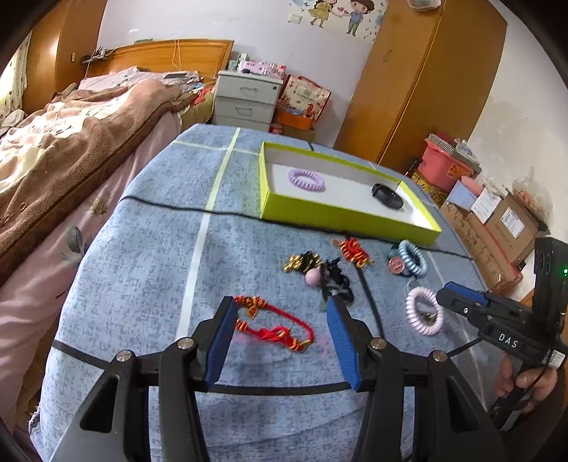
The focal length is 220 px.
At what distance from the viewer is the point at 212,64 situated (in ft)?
3.724

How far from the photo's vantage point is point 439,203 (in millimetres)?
1001

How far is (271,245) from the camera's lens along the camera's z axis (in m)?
0.202

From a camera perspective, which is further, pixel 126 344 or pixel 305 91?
pixel 305 91

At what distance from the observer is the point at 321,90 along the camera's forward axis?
131.1cm

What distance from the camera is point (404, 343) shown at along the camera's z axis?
0.160 m

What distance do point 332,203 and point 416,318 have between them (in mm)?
179

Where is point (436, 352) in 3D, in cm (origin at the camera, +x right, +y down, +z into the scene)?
(6.3, 4.3, 6.3)

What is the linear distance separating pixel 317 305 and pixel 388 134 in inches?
45.53

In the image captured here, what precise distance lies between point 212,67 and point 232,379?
70.75 inches

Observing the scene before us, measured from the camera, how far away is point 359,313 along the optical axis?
0.173 metres

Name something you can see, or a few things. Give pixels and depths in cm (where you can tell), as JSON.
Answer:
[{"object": "purple coil tie", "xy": [306, 180]}, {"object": "red cord bracelet", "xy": [275, 324]}, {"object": "blue bench", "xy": [149, 256], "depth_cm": 15.5}, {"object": "green tray", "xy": [340, 213], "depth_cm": 22.5}, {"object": "black band", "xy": [386, 195]}]

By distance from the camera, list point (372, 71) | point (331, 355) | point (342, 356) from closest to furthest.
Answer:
1. point (342, 356)
2. point (331, 355)
3. point (372, 71)

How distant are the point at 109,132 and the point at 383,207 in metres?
0.692

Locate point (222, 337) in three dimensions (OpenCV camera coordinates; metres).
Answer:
(-0.025, 0.040, 0.085)

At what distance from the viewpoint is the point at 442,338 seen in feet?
0.566

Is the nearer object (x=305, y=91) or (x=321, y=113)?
(x=305, y=91)

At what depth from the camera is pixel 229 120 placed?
3.919ft
